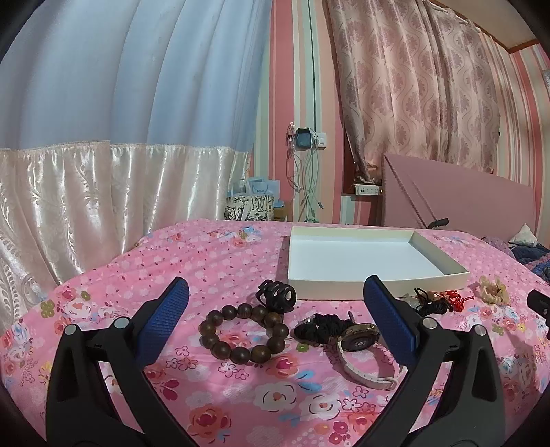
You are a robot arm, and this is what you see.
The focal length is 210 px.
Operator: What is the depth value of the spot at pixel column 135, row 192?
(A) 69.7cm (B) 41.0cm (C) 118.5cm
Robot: B
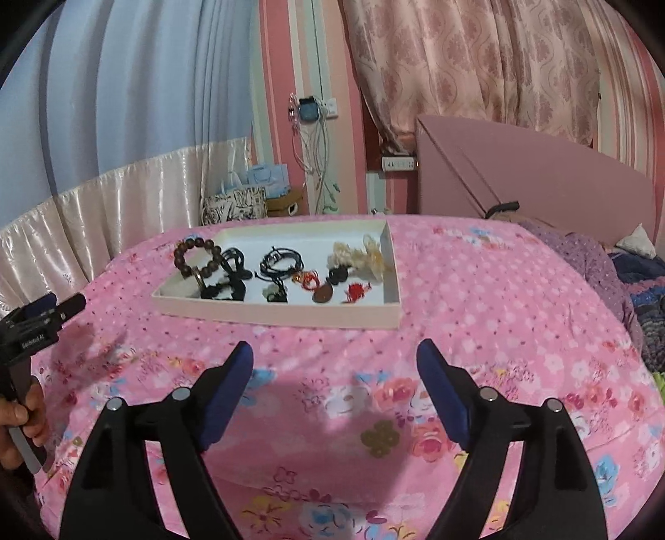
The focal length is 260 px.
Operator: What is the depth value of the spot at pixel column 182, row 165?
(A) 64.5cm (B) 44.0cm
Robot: A
